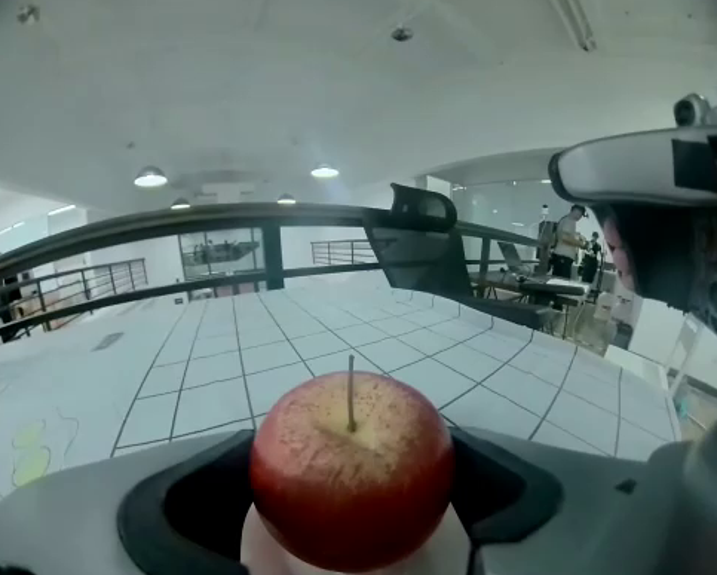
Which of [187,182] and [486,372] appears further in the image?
[187,182]

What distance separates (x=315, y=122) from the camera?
367.0 centimetres

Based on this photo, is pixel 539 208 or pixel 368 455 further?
pixel 539 208

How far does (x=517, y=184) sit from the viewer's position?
3.715 meters

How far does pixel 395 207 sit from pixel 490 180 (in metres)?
4.392

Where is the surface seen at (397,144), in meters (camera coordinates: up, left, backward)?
(2.443, -0.657, -3.569)

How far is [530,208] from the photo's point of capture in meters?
3.627

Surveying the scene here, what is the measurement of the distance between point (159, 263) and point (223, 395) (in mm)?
6160

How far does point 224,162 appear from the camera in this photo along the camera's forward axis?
4.216 m

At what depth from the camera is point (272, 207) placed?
67.6 centimetres

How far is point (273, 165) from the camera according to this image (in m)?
4.882

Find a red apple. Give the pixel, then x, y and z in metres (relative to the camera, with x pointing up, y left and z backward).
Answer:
(349, 462), at (-0.053, 0.002, -0.056)

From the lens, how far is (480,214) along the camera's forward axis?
4423 mm

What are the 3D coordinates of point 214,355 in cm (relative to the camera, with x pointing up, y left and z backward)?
(-8.2, 18.2, -24.2)

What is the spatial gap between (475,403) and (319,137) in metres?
5.130

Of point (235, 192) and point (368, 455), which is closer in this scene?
point (368, 455)

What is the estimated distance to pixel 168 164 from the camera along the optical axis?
3.481m

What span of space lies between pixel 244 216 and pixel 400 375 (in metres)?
0.648
